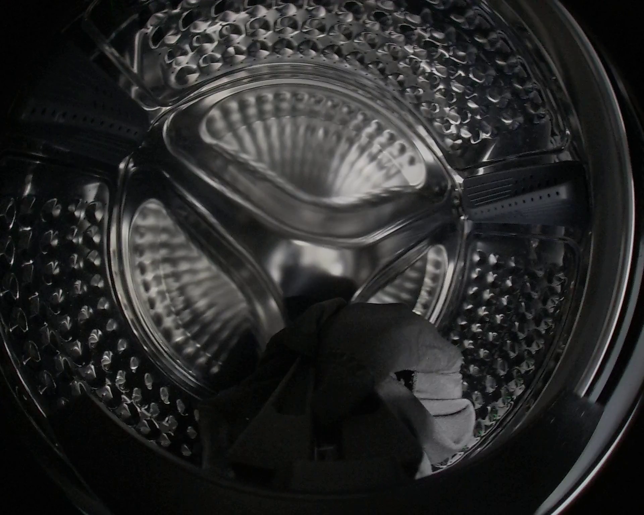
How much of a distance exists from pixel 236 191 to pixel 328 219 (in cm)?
9.1

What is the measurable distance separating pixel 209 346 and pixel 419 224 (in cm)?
31.0

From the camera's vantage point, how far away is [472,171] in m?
0.18

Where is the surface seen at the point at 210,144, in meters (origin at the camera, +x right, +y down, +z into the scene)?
(-0.115, -0.117, 0.142)

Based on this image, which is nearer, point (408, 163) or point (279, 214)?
point (279, 214)

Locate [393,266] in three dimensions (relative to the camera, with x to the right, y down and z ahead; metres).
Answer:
(0.084, 0.011, 0.194)

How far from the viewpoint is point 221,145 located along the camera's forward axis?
0.479 feet

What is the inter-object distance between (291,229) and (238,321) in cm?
12.0

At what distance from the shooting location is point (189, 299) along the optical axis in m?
0.17

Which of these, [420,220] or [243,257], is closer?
[243,257]

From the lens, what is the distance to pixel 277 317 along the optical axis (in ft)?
0.55

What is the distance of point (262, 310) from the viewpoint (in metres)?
0.17

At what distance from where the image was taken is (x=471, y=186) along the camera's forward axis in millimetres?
177

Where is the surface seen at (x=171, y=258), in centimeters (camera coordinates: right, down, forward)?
(-16.7, 0.1, 15.8)

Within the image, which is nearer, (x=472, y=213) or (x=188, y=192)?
(x=188, y=192)

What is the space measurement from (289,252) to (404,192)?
0.509ft

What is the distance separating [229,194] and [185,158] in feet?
0.22

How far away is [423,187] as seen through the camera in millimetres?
204

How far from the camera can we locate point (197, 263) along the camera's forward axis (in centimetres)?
16.3

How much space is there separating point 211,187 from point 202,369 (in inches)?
9.03

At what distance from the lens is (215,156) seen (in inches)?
5.65
